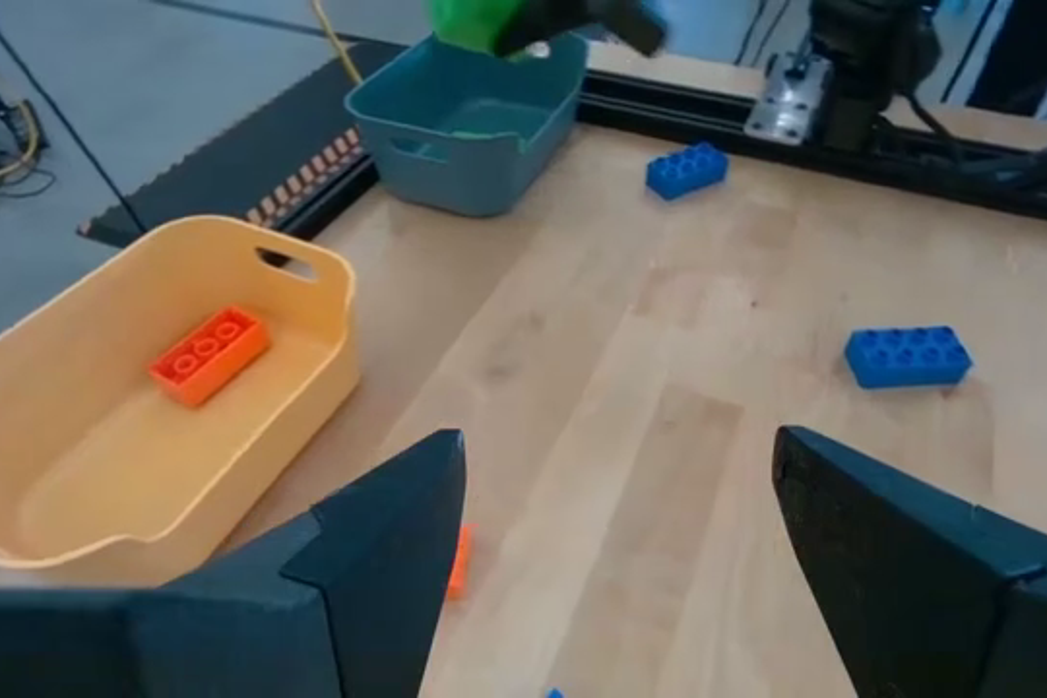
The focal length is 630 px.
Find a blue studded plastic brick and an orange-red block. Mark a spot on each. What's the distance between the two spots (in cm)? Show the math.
Blue studded plastic brick: at (902, 357), depth ≈ 37.7 cm
Orange-red block: at (218, 349), depth ≈ 38.3 cm
Offset across the image ≈ 41.7 cm
Depth offset = 38.3 − 37.7 = 0.6 cm
Straight-line distance = √(offset across the image² + depth offset²) = √(41.7² + 0.6²) = 41.7 cm
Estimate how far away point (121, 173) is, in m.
2.02
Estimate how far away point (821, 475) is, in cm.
8.9
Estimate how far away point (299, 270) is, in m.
0.43
